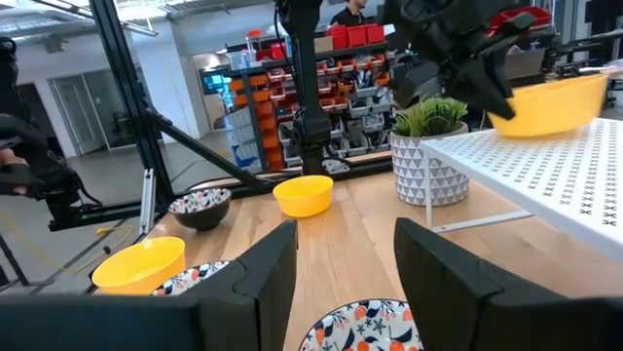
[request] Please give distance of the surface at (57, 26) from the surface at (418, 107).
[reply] About 219.5 inches.
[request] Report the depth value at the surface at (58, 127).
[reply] About 178.5 inches.
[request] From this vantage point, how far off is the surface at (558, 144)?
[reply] About 13.1 inches.
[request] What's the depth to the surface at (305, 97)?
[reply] About 26.7 inches.
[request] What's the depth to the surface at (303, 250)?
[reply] About 18.9 inches.
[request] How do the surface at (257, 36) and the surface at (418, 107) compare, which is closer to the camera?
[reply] The surface at (418, 107).
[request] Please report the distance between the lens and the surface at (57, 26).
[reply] About 167.9 inches.
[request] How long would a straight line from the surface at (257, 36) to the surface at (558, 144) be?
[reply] About 108.5 inches.
